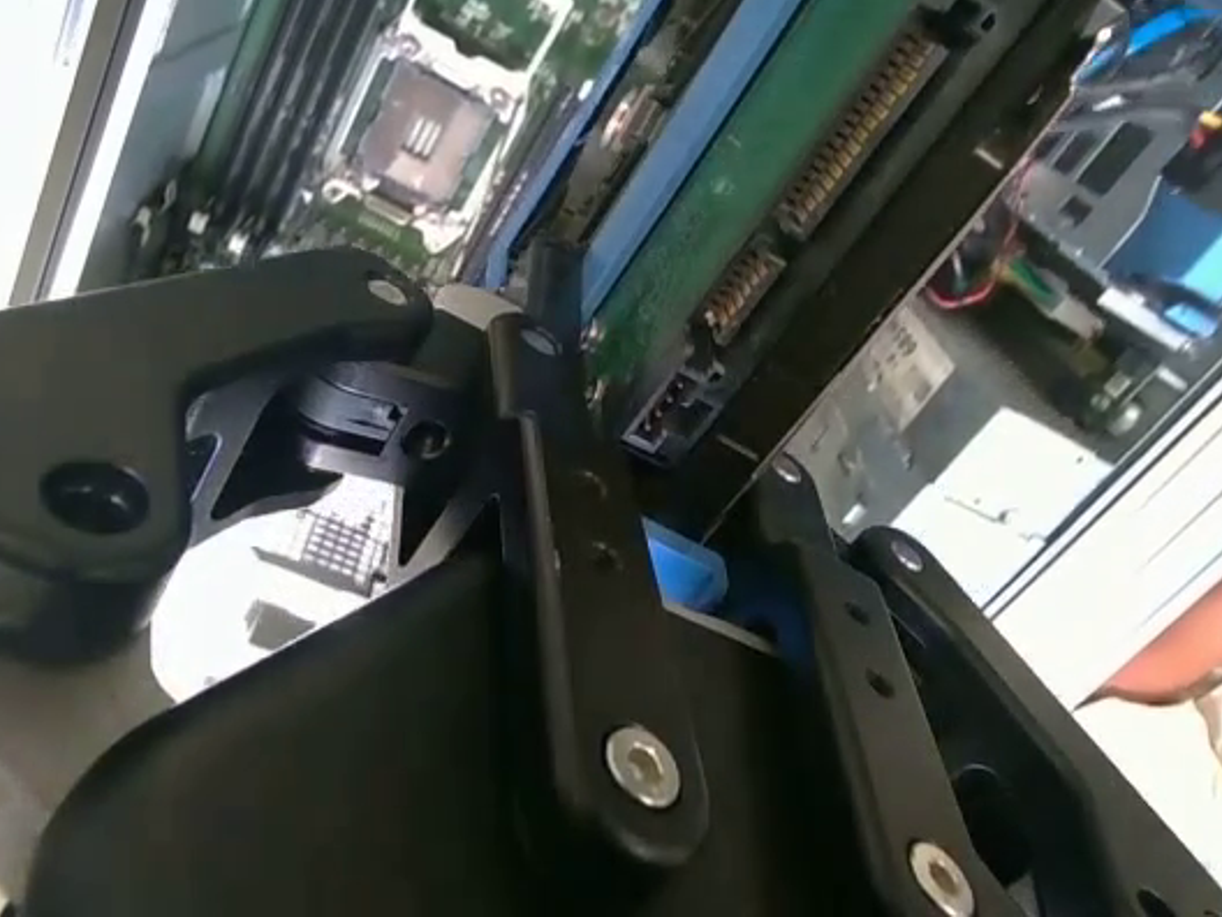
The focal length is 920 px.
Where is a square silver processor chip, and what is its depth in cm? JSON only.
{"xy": [420, 142], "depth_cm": 45.6}
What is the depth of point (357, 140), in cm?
45.5
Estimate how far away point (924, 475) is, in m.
0.383
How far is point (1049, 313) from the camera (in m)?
0.416
